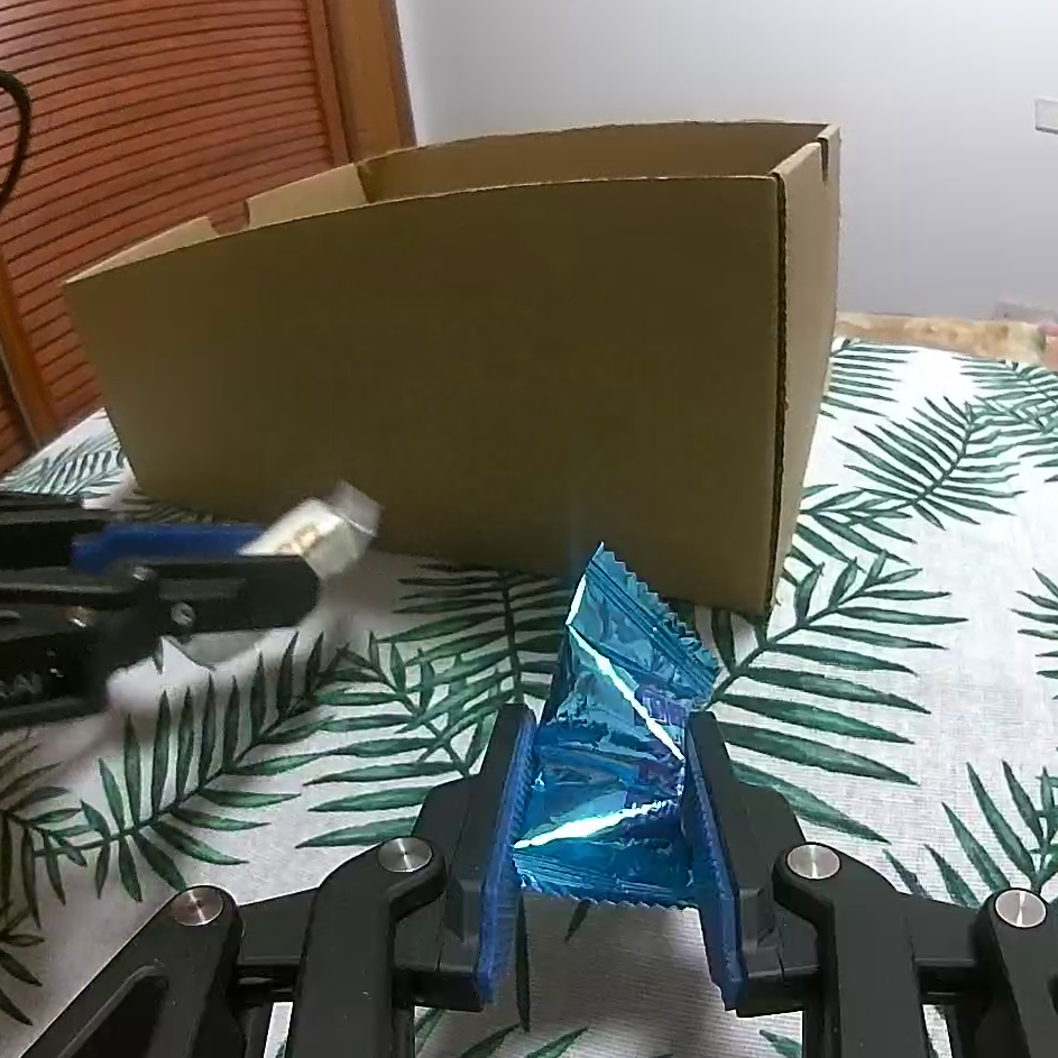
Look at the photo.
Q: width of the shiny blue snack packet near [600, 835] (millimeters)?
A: 25 mm
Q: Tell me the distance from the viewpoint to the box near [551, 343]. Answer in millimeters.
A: 166 mm
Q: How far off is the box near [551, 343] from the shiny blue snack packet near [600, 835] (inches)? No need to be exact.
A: 5 in
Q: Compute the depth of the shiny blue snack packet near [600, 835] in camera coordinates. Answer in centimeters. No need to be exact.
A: 9 cm
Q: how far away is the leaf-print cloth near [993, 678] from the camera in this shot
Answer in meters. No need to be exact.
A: 0.17 m
